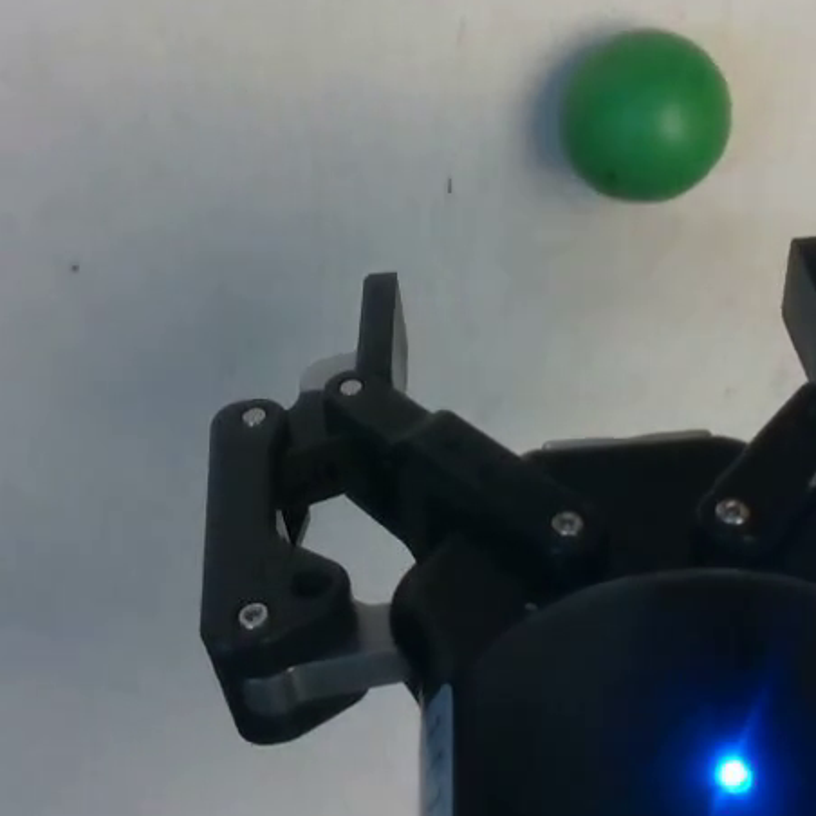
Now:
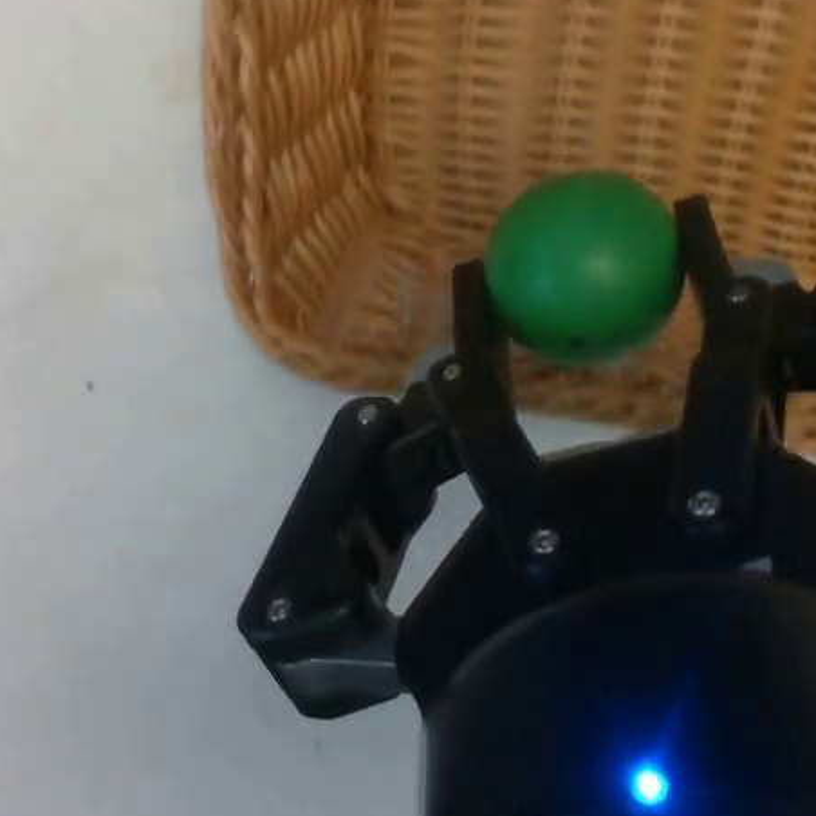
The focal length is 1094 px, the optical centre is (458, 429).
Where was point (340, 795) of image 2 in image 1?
[90, 359]
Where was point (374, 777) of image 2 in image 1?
[149, 339]
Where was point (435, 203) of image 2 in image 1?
out of view
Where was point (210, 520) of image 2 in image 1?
out of view
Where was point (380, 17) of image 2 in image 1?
out of view
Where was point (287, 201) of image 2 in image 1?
out of view
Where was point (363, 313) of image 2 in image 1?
out of view
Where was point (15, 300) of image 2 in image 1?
out of view
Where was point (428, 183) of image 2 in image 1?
out of view
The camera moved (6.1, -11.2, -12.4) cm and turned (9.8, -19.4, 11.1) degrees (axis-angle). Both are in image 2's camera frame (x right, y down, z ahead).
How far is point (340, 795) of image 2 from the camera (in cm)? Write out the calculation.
Match in image 1: (90, 359)
Lens distortion: small
With the camera's turn undone = (90, 359) rotated by (-9.8, 19.4, -11.1) degrees = (482, 580)
Disparity in y = 580 − 795 = -215 px
Pixels from centre = 580 − 429 = 151 px
Depth = (focal length × move down − pixels from centre × move ahead) ÷ disparity = (1094 × (-11.2) − 151 × (-12.4)) ÷ (-215) = (-12252.8 − (-1872.4)) ÷ (-215) = -10380.4 ÷ (-215) = 48.3 cm
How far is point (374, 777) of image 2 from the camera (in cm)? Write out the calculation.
Match in image 1: (149, 339)
Lens distortion: small
With the camera's turn undone = (149, 339) rotated by (-9.8, 19.4, -11.1) degrees = (532, 551)
Disparity in y = 551 − 777 = -226 px
Pixels from centre = 551 − 429 = 122 px
Depth = (focal length × move down − pixels from centre × move ahead) ÷ disparity = (1094 × (-11.2) − 122 × (-12.4)) ÷ (-226) = (-12252.8 − (-1512.8)) ÷ (-226) = -10740 ÷ (-226) = 47.5 cm
